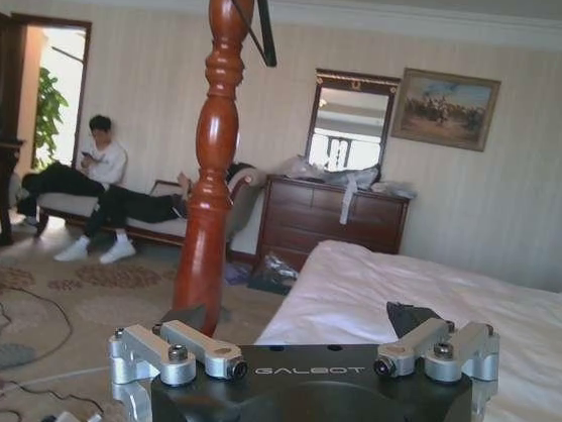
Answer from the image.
### Say whether point (427, 125) sits closer to the lens than point (30, 142) does.
yep

### Camera-to-point (297, 197) range?
Point (297, 197) sits about 10.7 ft away.

### Between point (93, 266) and point (169, 97), how much farther out is the latter?
3.3 ft more distance.

### Quick one: depth of point (282, 73)?
That's 12.1 ft.

### In this picture, how far from the camera is point (24, 211)?
The camera is 11.1 ft from point (24, 211).

